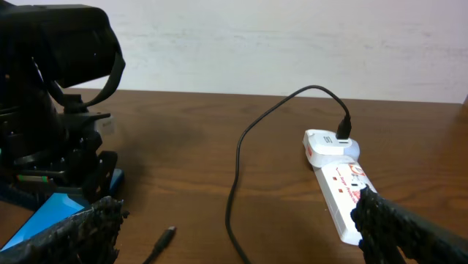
Operator: Is the power strip located at (332,153) further left than the gripper is?
Robot: No.
Operator: Estimate how much forward motion is left before the fingertips draw level with the power strip located at (332,153). (Unit: millimetres) Answer in a sentence.
Robot: Measured along the approach axis, the fingertips are short of the power strip located at (332,153) by 213 millimetres.
